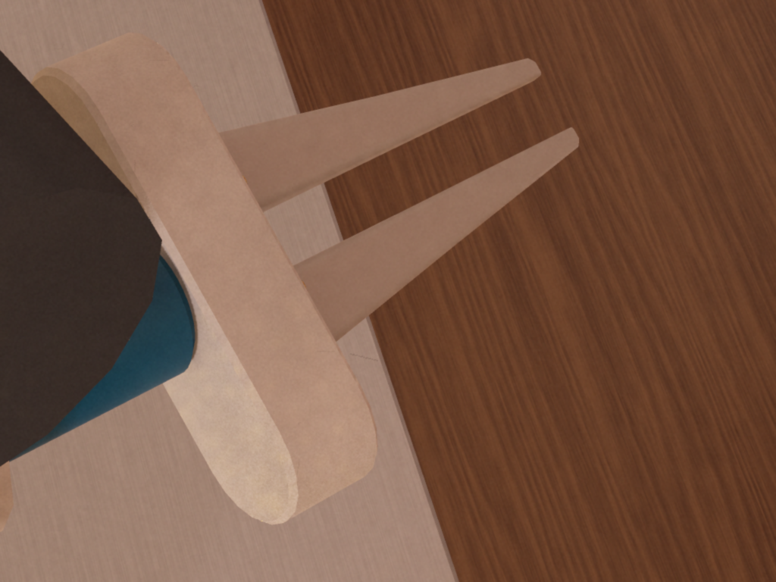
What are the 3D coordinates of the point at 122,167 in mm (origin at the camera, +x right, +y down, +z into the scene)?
(-73, -34, 661)

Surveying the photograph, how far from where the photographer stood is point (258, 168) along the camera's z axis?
69.5 centimetres

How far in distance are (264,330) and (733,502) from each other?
4.141 feet

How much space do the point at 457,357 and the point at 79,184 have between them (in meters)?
1.445

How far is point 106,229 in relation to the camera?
1.718 ft

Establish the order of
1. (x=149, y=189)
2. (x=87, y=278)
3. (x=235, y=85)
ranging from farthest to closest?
(x=235, y=85)
(x=149, y=189)
(x=87, y=278)

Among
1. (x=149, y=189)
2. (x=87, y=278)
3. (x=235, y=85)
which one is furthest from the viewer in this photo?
(x=235, y=85)

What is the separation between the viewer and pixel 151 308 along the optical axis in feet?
2.142

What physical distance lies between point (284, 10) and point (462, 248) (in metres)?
0.293

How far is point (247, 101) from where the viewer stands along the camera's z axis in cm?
112.9

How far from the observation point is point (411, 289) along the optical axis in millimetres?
1978

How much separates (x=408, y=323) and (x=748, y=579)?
34.4cm

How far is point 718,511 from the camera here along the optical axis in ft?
6.148

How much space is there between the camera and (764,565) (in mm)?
1850

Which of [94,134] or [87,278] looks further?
[94,134]

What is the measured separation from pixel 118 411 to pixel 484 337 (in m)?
0.935

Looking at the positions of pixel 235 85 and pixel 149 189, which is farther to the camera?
pixel 235 85

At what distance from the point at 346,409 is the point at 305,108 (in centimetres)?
142.1

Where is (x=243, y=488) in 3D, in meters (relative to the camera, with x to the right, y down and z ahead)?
(-0.041, 0.056, 0.683)

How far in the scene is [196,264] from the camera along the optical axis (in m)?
0.660

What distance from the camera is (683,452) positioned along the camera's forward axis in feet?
6.237

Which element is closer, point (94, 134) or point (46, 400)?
point (46, 400)

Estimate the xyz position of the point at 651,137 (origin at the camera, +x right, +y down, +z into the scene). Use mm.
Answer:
(225, -131, 2063)
